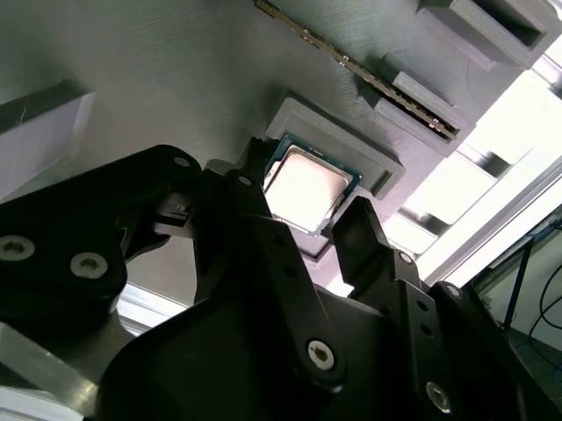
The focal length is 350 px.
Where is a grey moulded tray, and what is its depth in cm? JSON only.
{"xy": [299, 118], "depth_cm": 13.4}
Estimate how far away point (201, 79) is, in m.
0.137
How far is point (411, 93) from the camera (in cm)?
11.6
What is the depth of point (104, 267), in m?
0.067
